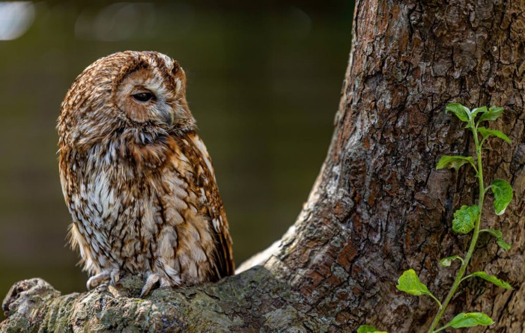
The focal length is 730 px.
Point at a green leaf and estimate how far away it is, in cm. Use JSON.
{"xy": [469, 320], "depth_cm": 98.2}
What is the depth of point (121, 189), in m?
1.172
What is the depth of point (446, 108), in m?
1.025
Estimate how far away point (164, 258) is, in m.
1.192
